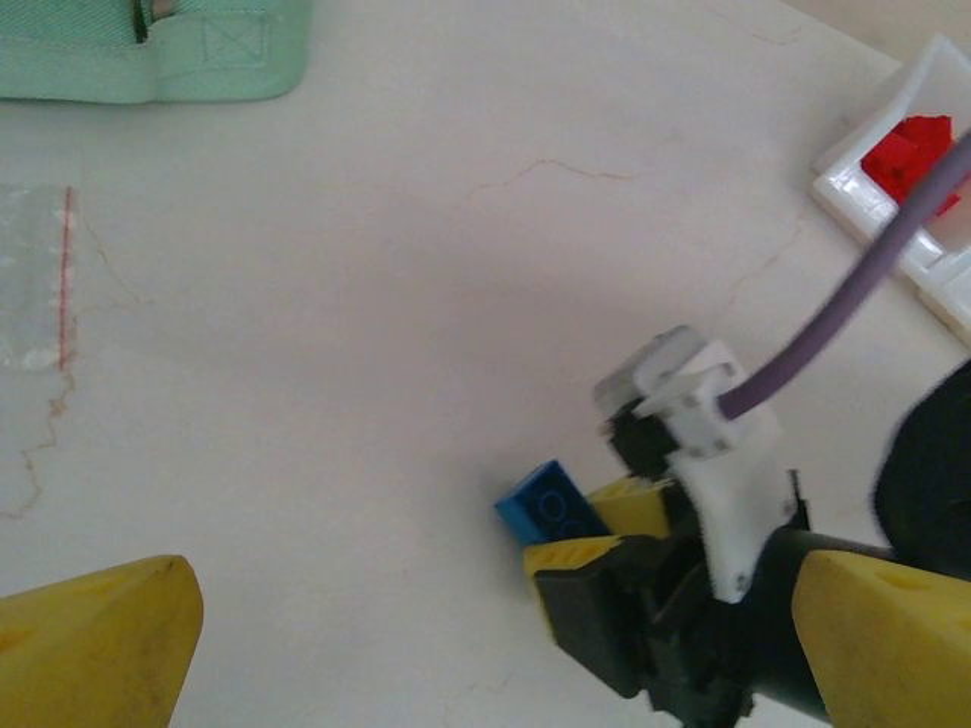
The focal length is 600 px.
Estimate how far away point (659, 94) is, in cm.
44.8
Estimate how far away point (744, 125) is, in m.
0.472
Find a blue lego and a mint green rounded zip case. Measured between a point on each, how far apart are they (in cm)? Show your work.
Blue lego: at (543, 508), depth ≈ 27.3 cm
Mint green rounded zip case: at (102, 52), depth ≈ 26.0 cm
Gap across the image ≈ 28.3 cm
Depth gap = 27.3 - 26.0 = 1.3 cm
Distance = √(gap across the image² + depth gap²) = √(28.3² + 1.3²) = 28.3 cm
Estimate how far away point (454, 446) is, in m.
0.298
